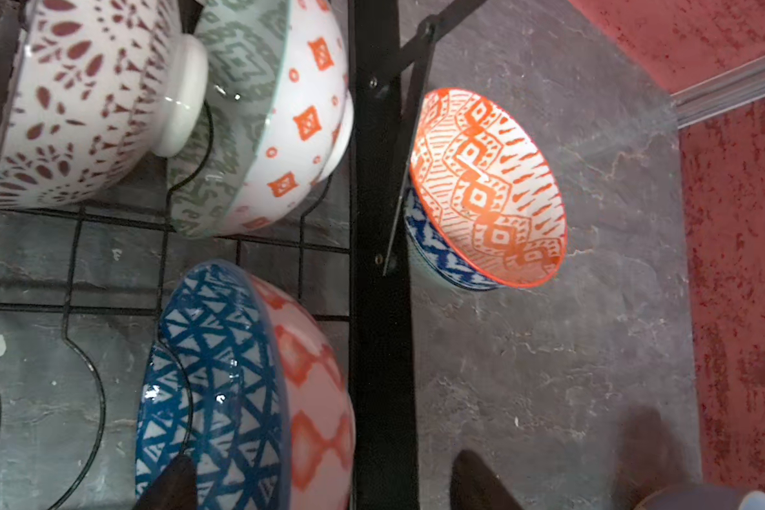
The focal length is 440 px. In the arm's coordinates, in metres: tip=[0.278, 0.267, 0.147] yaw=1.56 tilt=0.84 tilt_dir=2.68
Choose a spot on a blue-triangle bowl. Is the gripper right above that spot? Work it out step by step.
Blue-triangle bowl: at (218, 392)
Where the gripper would land: (284, 464)
Error right in the picture ≈ 0.008 m (measured parallel to the ground, though from here the point appears left of the landing spot)
Error up in the picture ≈ 0.010 m
Picture right, in the arm's axes = (cos(yaw), sin(yaw)) = (cos(1.56), sin(1.56)) = (0.011, 1.000)
Picture up, in the arm's axes = (-sin(yaw), cos(yaw)) = (-1.000, 0.011)
Move = error right × picture right + error up × picture up = 0.008 × (0.011, 1.000) + 0.010 × (-1.000, 0.011) = (-0.010, 0.008) m
Target = tip + move = (0.278, 0.267) + (-0.010, 0.008) = (0.268, 0.275) m
Distance to move = √((-0.010)² + 0.008²) = 0.013 m
Lined up (within 0.02 m)? 0.013 < 0.02, so yes
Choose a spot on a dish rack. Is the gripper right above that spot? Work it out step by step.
Dish rack: at (379, 324)
Where the gripper would land: (284, 464)
Error right in the picture ≈ 0.082 m
Error up in the picture ≈ 0.039 m
Picture right, in the arm's axes = (cos(yaw), sin(yaw)) = (cos(1.56), sin(1.56)) = (0.011, 1.000)
Picture up, in the arm's axes = (-sin(yaw), cos(yaw)) = (-1.000, 0.011)
Move = error right × picture right + error up × picture up = 0.082 × (0.011, 1.000) + 0.039 × (-1.000, 0.011) = (-0.038, 0.082) m
Target = tip + move = (0.278, 0.267) + (-0.038, 0.082) = (0.240, 0.349) m
Distance to move = √((-0.038)² + 0.082²) = 0.090 m
Lined up (within 0.02 m)? 0.090 ≥ 0.02, so no
